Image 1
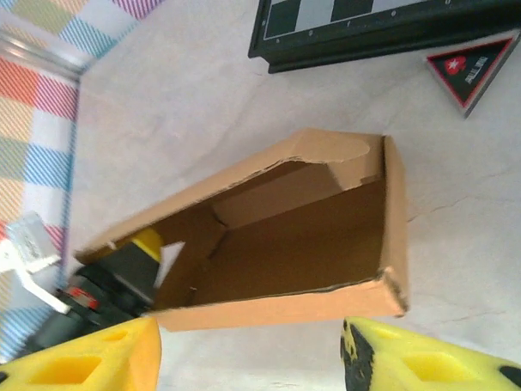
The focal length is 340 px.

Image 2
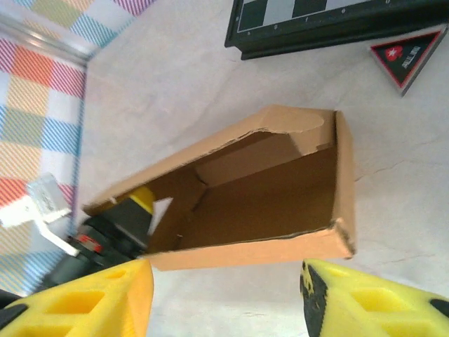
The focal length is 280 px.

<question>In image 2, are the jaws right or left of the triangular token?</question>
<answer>left</answer>
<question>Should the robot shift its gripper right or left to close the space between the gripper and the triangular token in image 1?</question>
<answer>right</answer>
